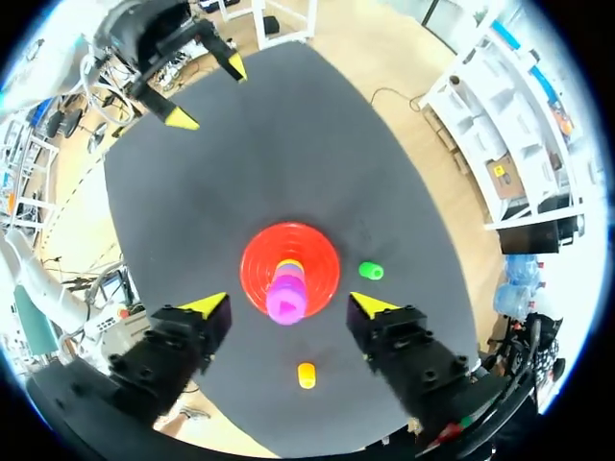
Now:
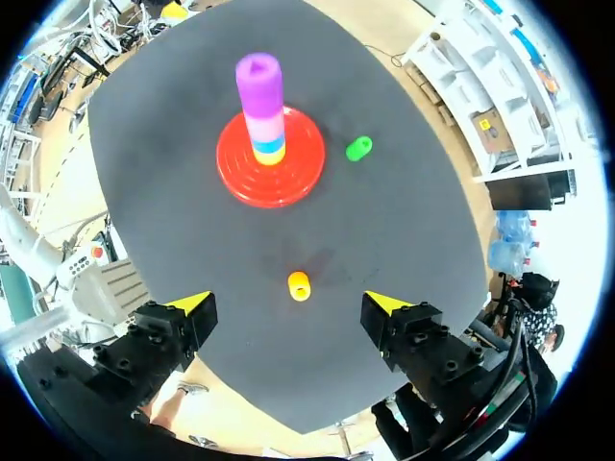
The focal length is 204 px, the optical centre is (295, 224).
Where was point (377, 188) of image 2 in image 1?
[383, 298]
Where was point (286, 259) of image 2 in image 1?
[296, 355]
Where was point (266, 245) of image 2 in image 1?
[283, 344]
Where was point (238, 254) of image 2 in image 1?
[259, 348]
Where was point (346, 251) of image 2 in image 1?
[349, 349]
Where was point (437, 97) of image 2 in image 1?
[453, 144]
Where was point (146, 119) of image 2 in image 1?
[165, 208]
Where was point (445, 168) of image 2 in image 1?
[451, 266]
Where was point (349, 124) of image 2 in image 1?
[365, 238]
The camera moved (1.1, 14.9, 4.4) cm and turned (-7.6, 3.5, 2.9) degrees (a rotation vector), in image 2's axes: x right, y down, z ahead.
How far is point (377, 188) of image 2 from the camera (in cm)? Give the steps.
Same point in image 1: (383, 298)
Lens distortion: too large to triangulate
Depth by eye ≈ 32.9 cm
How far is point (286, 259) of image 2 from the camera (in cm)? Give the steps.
Same point in image 1: (296, 355)
Lens distortion: too large to triangulate
Depth by eye ≈ 31.9 cm
